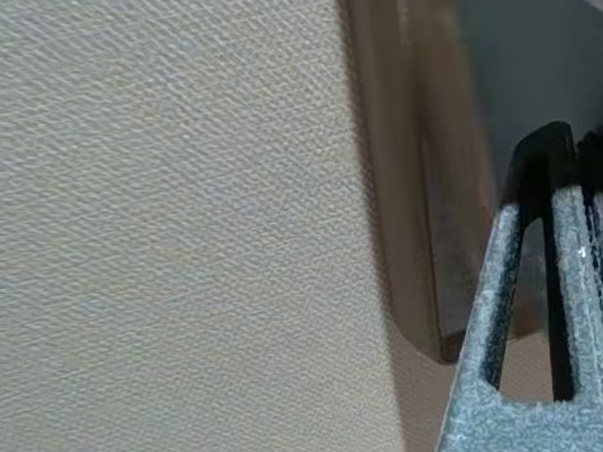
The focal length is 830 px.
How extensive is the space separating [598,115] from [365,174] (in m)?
0.07

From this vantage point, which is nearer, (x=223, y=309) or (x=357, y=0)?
(x=357, y=0)

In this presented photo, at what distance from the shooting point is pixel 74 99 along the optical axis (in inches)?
6.43

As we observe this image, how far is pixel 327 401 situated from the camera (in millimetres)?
224

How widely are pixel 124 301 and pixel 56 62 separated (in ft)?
0.18

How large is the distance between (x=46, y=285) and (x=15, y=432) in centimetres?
3.9

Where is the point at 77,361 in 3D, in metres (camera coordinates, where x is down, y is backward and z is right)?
(0.029, -0.195, -0.047)

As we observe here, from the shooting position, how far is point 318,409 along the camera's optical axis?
0.22 m

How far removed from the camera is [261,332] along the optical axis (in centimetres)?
20.5

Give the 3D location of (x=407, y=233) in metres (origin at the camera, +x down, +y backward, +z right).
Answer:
(0.002, -0.187, 0.024)

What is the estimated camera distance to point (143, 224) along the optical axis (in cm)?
18.1

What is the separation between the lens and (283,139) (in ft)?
0.58

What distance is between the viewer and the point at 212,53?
0.16 meters

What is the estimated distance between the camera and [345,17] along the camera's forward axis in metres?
0.16

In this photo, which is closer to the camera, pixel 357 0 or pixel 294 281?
pixel 357 0

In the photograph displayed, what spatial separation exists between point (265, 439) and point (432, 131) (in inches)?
3.97

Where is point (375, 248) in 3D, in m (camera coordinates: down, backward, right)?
(0.006, -0.199, 0.018)

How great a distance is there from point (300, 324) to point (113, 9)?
0.09m

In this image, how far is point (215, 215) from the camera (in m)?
0.18

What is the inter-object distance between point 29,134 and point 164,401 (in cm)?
7.5
